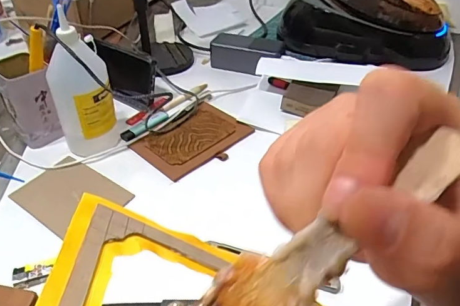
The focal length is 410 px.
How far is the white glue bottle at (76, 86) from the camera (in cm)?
53.6
